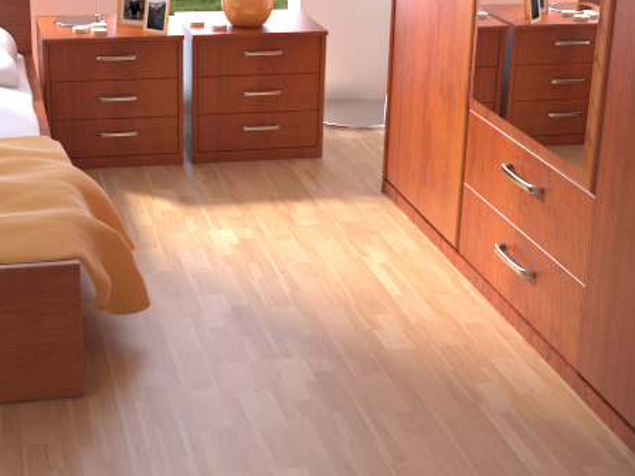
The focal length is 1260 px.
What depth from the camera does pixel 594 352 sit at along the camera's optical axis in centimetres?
258

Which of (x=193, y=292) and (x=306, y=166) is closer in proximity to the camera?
(x=193, y=292)

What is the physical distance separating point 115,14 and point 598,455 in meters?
2.41

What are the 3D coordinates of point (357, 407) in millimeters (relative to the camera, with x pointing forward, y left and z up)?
(2578, -81, -344)

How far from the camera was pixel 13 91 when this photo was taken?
365 cm

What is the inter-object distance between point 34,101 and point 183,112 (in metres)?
0.52

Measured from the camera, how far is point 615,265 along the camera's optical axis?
8.10ft

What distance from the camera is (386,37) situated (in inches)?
190

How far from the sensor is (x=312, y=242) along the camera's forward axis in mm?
3434

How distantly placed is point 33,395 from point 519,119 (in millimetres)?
1225

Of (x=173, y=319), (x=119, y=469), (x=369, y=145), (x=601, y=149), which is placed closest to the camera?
(x=119, y=469)

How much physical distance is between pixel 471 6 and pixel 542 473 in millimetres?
1234

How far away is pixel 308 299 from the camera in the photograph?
10.1 ft

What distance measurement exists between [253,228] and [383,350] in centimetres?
82

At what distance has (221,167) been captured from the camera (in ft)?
13.2

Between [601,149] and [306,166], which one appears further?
[306,166]

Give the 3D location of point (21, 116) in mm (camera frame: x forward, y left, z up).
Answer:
(3378, 805, 330)

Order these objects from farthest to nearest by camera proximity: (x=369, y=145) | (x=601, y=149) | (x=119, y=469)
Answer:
(x=369, y=145)
(x=601, y=149)
(x=119, y=469)

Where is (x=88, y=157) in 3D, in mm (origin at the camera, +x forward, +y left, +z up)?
(3964, 729, 255)

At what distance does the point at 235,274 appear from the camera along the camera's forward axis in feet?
10.5

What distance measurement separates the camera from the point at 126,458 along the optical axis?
2.35 m

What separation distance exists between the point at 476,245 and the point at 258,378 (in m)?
0.77

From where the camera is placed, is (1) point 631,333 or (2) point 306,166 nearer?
(1) point 631,333
